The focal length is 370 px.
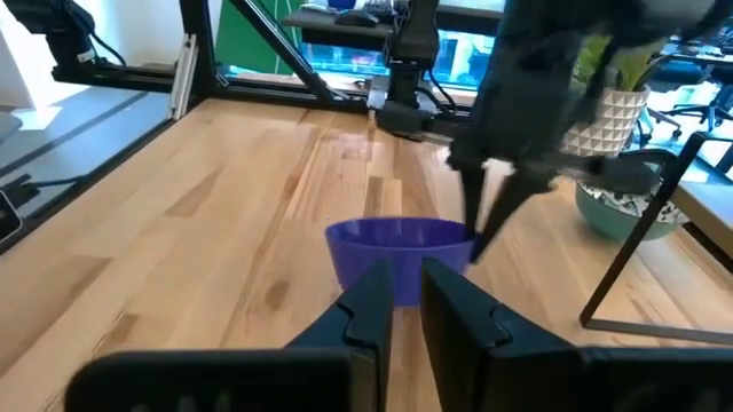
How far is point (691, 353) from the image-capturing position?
3.5 centimetres

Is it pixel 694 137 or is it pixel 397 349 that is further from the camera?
pixel 397 349

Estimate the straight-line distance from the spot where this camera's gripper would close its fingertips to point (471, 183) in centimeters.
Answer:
16.7

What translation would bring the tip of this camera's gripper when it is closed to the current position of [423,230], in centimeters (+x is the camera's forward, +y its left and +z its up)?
(19.4, -3.0, -0.1)

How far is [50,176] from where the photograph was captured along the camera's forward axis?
0.416 metres

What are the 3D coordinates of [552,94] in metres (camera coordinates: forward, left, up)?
(0.203, -0.099, 0.062)

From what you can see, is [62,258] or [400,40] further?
[400,40]

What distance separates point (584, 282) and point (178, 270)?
0.386 meters

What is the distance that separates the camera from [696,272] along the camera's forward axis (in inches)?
15.50

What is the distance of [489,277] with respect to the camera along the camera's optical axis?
0.360 meters

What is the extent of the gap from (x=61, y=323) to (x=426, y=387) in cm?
27.3

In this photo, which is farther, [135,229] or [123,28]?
[123,28]

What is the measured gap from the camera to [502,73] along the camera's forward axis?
0.221 metres

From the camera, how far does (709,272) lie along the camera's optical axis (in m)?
0.394

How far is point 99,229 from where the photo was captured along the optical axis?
0.361 metres

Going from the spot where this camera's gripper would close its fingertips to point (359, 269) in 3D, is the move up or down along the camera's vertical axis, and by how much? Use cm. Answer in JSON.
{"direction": "down", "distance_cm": 2.3}

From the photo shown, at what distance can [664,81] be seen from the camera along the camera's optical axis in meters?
2.571

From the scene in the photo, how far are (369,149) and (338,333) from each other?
1.682ft

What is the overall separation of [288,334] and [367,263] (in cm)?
9.6

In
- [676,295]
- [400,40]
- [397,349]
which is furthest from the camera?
[400,40]

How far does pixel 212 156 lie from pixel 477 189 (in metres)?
0.382

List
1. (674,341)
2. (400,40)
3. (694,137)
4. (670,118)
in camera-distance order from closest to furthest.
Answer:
(694,137) < (674,341) < (400,40) < (670,118)

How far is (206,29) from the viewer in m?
0.613

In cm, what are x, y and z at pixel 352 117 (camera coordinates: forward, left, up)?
(65.8, 3.8, 15.9)

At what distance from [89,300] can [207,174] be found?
0.207 m

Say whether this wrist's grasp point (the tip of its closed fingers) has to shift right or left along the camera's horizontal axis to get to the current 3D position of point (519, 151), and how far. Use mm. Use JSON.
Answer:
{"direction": "right", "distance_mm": 72}

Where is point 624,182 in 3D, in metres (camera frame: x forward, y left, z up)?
(0.234, -0.160, 0.015)
